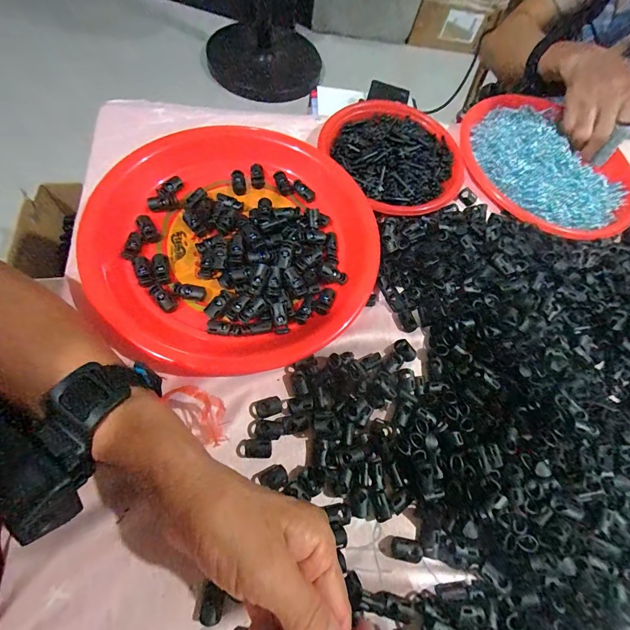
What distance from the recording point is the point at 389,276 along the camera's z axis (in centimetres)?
31.8

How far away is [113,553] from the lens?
220mm

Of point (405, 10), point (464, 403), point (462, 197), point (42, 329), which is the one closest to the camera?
point (42, 329)

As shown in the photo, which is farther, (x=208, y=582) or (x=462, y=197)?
(x=462, y=197)

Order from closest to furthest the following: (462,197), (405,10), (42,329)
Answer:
(42,329), (462,197), (405,10)

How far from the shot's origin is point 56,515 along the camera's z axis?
182 millimetres

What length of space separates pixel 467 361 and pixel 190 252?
269mm

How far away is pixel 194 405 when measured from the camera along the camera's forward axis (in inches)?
10.16

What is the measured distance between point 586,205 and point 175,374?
1.538ft

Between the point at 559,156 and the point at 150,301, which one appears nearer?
the point at 150,301

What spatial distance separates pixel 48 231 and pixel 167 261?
60.4 centimetres

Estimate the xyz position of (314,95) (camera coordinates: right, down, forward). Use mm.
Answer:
(0, -429, 651)

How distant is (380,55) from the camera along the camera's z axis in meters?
1.32

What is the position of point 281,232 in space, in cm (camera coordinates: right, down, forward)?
(-3.1, -7.7, 31.3)

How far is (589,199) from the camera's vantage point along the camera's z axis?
384mm

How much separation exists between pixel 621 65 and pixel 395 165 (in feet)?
0.93

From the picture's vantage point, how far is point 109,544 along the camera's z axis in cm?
22.0

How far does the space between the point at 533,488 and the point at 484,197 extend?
291 mm

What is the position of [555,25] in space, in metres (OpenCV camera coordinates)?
(0.372, -0.447, 0.514)

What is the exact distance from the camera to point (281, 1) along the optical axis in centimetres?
111.4

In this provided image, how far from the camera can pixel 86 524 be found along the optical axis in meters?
0.22

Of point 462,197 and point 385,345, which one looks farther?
point 462,197

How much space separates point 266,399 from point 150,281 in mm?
144
